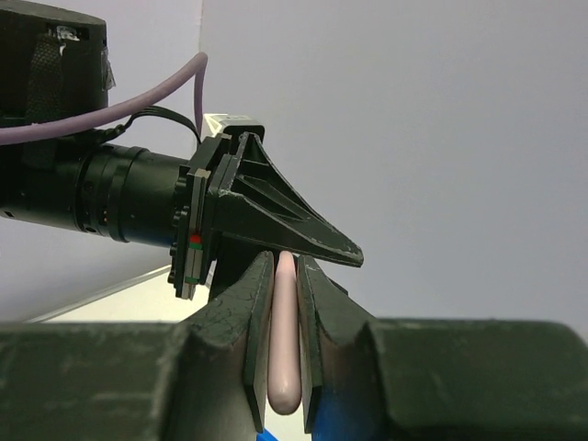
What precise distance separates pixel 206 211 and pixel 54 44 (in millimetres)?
101

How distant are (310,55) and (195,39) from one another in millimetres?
244

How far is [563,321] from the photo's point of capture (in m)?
0.41

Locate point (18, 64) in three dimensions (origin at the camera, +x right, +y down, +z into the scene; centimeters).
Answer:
(-12.4, -7.0, 16.2)

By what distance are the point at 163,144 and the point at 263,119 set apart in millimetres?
213

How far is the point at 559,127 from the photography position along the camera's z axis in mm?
368

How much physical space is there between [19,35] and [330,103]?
1.383ft

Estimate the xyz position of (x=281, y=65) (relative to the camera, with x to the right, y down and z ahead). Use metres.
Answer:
(-0.016, -0.241, 0.565)

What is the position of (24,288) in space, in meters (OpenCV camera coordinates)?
(-0.466, 0.121, 0.622)

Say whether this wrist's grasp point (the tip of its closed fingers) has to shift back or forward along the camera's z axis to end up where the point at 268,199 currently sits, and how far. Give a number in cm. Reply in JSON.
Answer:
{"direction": "forward", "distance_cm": 5.1}

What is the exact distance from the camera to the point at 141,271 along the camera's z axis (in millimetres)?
809

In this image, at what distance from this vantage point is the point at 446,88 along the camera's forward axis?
1.396ft

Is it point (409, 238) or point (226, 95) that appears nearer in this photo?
point (409, 238)

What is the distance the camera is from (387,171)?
0.50 meters

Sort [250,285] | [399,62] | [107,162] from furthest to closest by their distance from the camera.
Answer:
[399,62]
[107,162]
[250,285]

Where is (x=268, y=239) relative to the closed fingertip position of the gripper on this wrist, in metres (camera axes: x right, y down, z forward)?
(-0.009, -0.009, 0.034)

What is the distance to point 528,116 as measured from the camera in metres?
0.38

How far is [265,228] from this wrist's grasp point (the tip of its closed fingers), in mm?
36

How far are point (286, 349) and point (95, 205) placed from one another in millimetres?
155

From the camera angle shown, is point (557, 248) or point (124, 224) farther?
point (557, 248)

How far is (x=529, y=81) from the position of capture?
37.4cm

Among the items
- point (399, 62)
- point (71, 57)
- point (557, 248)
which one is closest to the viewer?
point (71, 57)

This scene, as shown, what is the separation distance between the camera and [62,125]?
6.66 inches

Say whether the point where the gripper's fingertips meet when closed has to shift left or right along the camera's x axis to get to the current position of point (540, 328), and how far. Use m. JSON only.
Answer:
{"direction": "right", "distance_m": 0.026}

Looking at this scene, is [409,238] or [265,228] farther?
[409,238]

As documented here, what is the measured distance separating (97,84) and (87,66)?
0.033ft

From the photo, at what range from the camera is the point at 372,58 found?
47.2 centimetres
